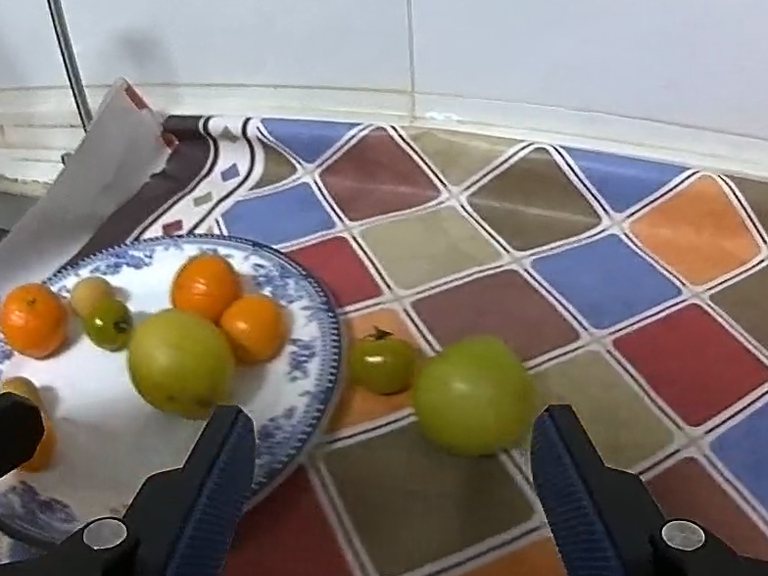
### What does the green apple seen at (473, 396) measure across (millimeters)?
50 mm

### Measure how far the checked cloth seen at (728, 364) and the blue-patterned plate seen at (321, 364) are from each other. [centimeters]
21.0 cm

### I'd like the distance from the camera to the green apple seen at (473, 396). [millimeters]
232 mm

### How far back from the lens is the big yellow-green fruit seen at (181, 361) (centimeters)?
24.9 cm

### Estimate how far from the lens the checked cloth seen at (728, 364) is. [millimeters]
279 mm

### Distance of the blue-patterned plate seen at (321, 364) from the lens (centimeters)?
28.3 cm

